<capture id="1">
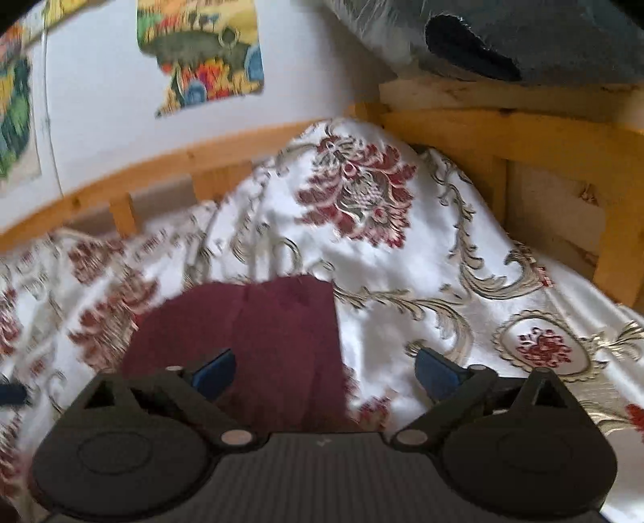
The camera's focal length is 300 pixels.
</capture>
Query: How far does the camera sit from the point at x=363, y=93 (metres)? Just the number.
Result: 0.565
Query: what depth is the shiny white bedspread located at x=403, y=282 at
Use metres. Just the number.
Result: 0.282
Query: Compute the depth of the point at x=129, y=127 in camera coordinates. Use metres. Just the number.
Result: 0.477
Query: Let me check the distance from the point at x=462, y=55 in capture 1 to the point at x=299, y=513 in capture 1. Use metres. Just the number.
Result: 0.301
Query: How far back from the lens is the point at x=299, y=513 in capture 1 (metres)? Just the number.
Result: 0.037
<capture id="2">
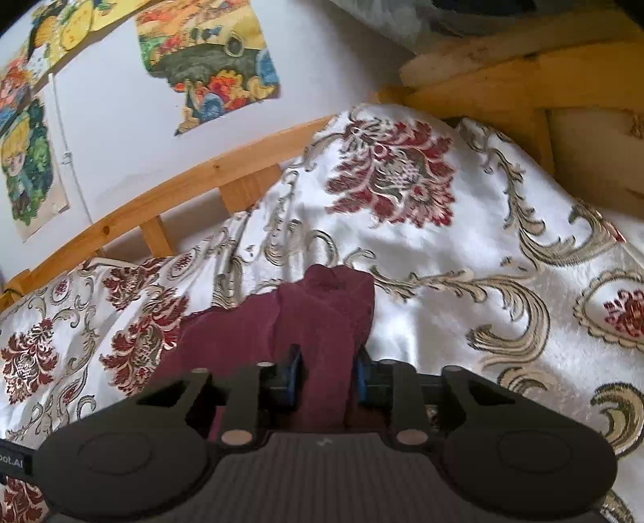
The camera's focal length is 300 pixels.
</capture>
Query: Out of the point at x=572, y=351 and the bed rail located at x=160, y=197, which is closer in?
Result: point at x=572, y=351
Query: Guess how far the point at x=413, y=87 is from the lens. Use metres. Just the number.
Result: 0.451
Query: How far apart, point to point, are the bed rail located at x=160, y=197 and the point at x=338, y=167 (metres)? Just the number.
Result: 0.376
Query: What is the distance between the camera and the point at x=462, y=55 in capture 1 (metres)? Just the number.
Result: 0.185
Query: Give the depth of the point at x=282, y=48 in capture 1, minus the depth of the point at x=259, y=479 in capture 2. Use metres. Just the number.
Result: 0.441
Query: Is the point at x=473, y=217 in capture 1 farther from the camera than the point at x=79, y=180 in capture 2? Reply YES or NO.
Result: NO
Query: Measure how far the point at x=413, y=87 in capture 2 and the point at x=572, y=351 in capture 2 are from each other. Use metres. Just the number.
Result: 0.523
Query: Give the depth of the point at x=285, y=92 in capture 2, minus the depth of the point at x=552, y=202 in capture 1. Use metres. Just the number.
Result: 0.288
